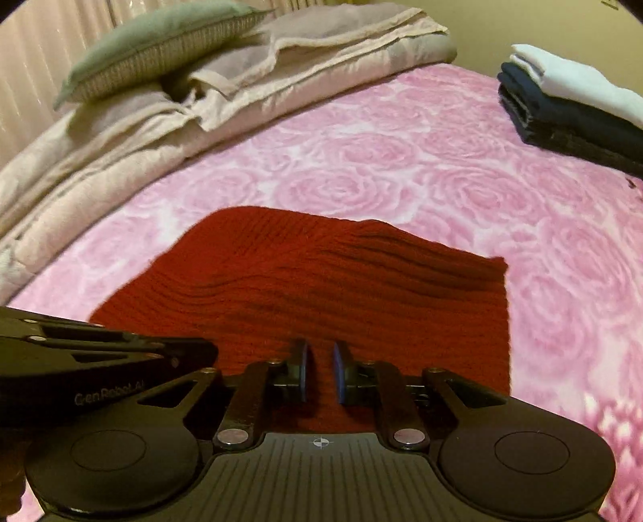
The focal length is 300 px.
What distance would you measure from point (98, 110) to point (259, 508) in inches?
22.14

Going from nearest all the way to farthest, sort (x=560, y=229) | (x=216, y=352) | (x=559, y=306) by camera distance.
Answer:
(x=216, y=352) < (x=559, y=306) < (x=560, y=229)

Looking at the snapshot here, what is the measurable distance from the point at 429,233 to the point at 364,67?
475mm

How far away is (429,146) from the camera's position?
36.8 cm

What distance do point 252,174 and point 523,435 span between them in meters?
0.40

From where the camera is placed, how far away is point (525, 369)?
0.17 metres

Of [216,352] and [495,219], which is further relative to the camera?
[495,219]

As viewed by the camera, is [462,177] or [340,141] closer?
[462,177]

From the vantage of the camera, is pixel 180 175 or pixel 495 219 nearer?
pixel 495 219

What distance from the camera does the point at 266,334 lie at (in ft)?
0.46

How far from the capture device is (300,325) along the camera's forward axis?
0.14m

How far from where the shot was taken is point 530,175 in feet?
1.01

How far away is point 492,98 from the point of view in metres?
0.47

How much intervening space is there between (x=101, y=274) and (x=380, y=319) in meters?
0.36

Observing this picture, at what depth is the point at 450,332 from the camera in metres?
0.14

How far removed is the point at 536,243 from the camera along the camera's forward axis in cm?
23.9

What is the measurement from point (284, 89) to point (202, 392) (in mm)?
526

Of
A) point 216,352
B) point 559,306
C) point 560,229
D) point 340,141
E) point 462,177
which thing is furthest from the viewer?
point 340,141

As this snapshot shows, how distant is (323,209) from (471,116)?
1.168 ft

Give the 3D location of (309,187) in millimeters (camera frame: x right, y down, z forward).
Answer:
(-15, -107, 341)

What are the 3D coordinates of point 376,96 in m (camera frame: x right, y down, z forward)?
(0.109, -0.364, 0.518)

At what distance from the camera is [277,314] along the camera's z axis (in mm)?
142

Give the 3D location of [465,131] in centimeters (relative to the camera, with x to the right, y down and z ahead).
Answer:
(22.4, -22.9, 39.0)
